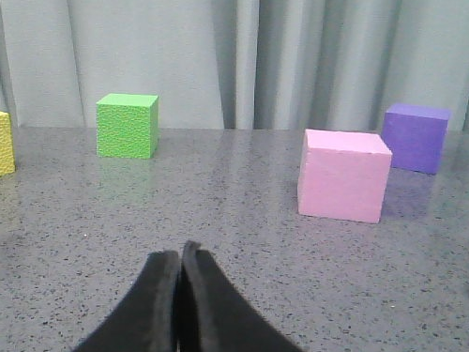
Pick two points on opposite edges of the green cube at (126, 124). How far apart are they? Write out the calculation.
Physical size ≈ 7.5 cm
Edges: (126, 156), (127, 93)
Size in pixels = √((127 − 126)² + (156 − 93)²) = 63 px
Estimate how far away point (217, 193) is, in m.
0.423
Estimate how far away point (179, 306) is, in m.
0.110
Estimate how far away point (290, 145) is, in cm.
58.3
